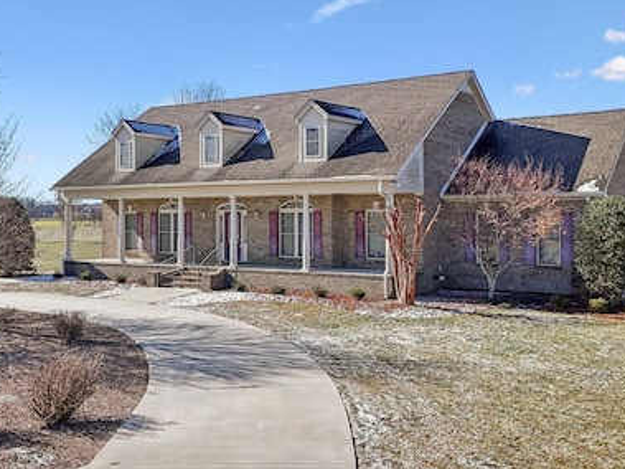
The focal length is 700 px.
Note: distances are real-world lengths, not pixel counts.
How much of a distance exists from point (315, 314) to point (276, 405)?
820cm

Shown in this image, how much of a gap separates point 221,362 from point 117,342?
2.52 m

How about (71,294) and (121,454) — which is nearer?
(121,454)

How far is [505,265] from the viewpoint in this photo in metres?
19.6

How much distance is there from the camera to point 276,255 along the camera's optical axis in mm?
23728

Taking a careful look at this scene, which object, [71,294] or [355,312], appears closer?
[355,312]

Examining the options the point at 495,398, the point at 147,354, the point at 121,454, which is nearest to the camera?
the point at 121,454

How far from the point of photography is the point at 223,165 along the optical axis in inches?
931

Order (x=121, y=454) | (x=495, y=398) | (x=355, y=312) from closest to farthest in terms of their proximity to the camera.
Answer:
(x=121, y=454) → (x=495, y=398) → (x=355, y=312)

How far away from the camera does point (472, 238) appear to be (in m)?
20.8

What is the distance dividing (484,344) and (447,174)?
9531 millimetres

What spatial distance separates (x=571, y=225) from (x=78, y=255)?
23.7 m

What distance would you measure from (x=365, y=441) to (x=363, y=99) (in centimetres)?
1818

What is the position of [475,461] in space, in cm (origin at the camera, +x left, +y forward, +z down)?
(-158, 707, 221)

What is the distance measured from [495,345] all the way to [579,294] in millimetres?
7387

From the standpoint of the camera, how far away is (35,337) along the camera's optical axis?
1325 cm

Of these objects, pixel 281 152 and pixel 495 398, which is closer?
pixel 495 398

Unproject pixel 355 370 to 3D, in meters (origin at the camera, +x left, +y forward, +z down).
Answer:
(-0.64, 10.93, 2.09)

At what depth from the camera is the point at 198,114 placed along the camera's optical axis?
28.4 m

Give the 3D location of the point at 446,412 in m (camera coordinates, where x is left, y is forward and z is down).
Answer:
(-1.61, 8.75, 2.15)

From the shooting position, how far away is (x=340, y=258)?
2263 centimetres

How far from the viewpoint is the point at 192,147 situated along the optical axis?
25896 millimetres

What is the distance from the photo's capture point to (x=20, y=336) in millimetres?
13381
